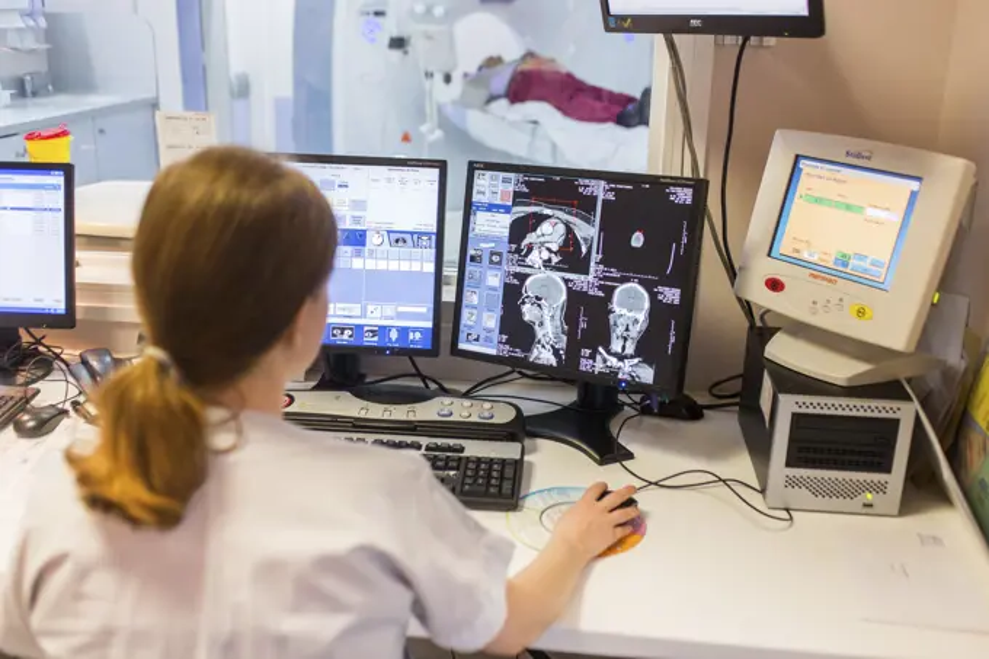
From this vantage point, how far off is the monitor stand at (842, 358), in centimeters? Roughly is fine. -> 224 centimeters.
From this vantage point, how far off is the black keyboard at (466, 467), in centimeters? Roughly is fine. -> 222 centimeters.
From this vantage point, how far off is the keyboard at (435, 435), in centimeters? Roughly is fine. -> 234 centimeters.
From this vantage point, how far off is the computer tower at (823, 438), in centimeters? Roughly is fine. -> 217 centimeters.
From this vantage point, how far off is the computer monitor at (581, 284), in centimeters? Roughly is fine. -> 233 centimeters.
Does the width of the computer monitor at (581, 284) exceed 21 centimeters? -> Yes.
